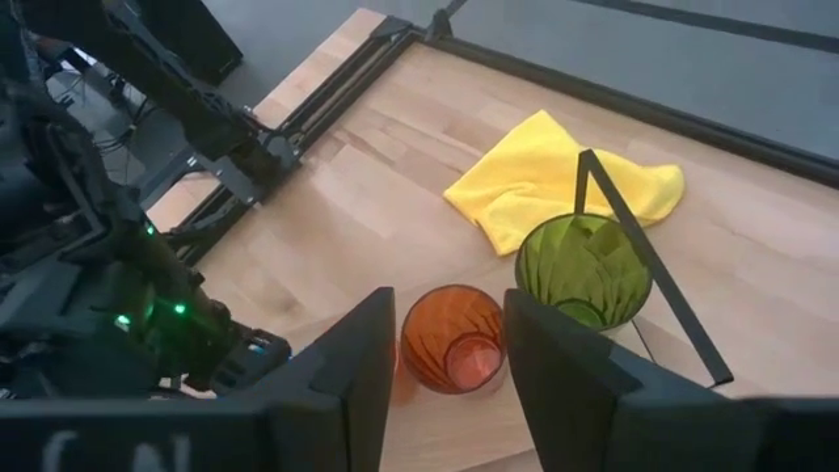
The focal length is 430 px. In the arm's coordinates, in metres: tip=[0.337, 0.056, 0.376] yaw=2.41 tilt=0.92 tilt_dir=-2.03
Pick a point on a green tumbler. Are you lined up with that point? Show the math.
Green tumbler: pixel (584, 273)
Where the gripper would land if lowered vertically: (561, 435)
Error right in the image ≈ 0.044 m
Error up in the image ≈ 0.111 m
Image right, in the arm's axes = (cos(yaw), sin(yaw)) = (cos(2.41), sin(2.41)) = (-0.744, 0.668)
Image up, in the arm's axes = (-sin(yaw), cos(yaw)) = (-0.668, -0.744)
Move = error right × image right + error up × image up = 0.044 × (-0.744, 0.668) + 0.111 × (-0.668, -0.744) = (-0.107, -0.053) m
New position = tip + move = (0.337, 0.056) + (-0.107, -0.053) = (0.230, 0.003) m
Distance to move = √((-0.107)² + (-0.053)²) = 0.119 m
Lined up (within 0.02 m)? 0.119 ≥ 0.02, so no
